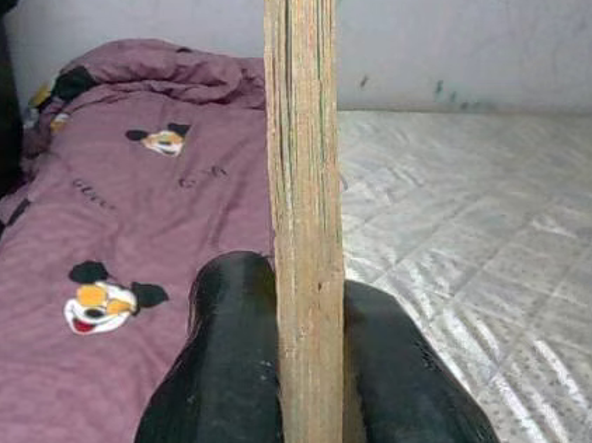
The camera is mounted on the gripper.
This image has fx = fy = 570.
What is the depth value of the spot at (x=307, y=133)? Answer in a sentence.
Looking through the camera, the spot at (x=307, y=133) is about 2.9 in away.
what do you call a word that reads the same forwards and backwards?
It's called a palindrome, like "level".
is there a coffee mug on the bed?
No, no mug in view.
In the actual world, the surface at (x=501, y=247) is how far from the spot at (x=307, y=133)? Answer in a sentence.
A string stretched from the surface at (x=501, y=247) to the spot at (x=307, y=133) would measure 34.5 in.
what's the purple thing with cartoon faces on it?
It's a piece of bedding, like a blanket or duvet, spread over the left side of the bed.
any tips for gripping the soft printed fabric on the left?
Pinch a raised fold and lift slowly so the fabric doesn't slip out or drag other things along.
